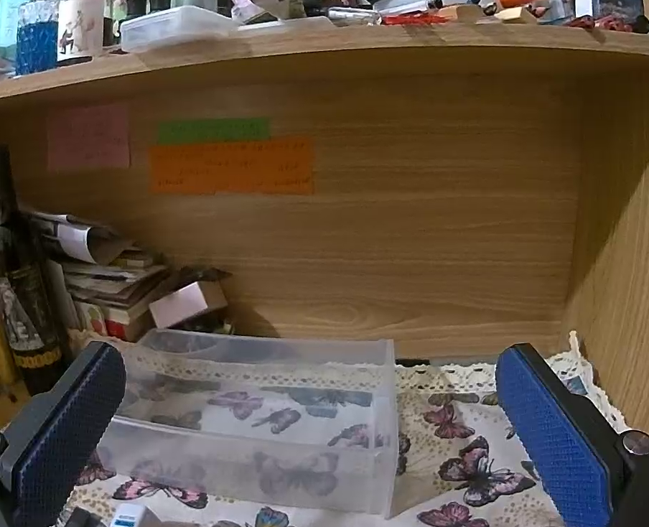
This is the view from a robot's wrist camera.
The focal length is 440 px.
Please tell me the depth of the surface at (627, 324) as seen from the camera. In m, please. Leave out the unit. 0.33
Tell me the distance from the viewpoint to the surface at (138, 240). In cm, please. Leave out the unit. 55
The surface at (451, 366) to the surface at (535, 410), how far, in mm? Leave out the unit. 398
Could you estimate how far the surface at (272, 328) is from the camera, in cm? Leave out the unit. 56
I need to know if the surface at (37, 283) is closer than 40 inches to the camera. yes
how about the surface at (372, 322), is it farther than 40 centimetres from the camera yes
